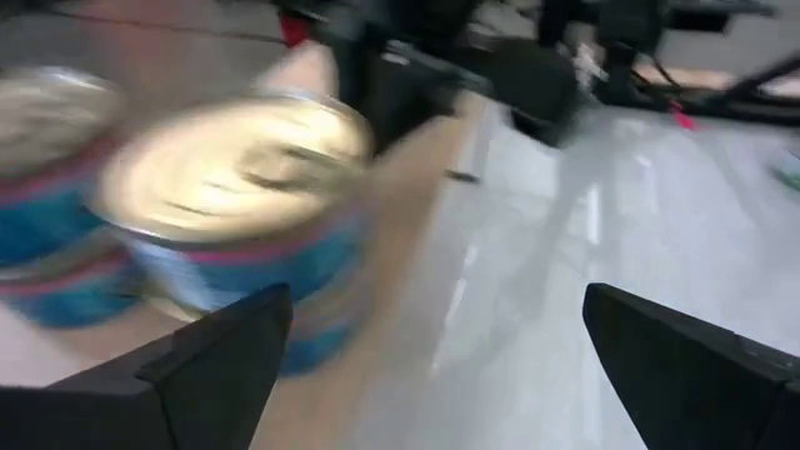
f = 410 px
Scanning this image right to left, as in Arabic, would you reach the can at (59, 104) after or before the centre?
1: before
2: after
2
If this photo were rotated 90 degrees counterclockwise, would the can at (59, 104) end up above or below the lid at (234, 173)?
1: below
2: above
1
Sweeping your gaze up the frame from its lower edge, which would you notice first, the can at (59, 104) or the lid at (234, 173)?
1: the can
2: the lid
2
